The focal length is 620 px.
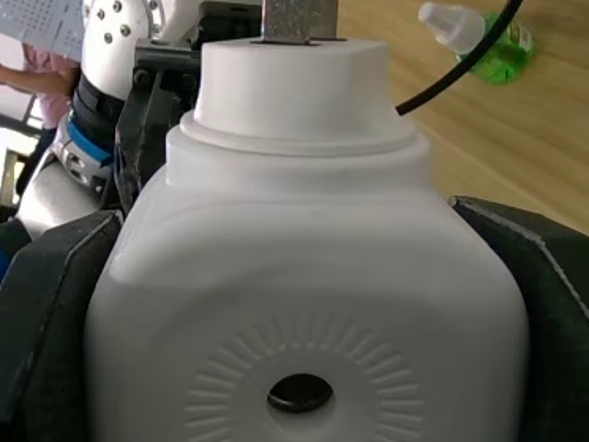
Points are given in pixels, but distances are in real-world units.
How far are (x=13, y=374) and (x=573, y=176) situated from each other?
1.297ft

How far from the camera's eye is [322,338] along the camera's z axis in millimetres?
77

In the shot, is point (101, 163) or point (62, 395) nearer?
point (62, 395)

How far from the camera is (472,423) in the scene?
82 millimetres

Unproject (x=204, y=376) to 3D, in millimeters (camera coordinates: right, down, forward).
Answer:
(-11, 19, 77)

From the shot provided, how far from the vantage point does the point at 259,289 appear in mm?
74

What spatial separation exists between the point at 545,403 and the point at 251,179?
0.147 ft

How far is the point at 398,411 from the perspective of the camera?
3.20 inches

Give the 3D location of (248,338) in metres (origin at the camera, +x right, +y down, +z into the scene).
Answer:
(-0.006, 0.014, 0.076)

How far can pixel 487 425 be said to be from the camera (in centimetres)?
8.2

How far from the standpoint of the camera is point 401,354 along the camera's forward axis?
7.8 centimetres

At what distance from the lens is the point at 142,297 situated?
2.86 inches

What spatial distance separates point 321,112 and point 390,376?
0.034 metres

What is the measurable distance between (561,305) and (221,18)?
170 mm

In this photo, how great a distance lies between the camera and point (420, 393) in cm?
8.0

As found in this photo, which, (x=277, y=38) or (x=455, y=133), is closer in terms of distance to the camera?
(x=277, y=38)
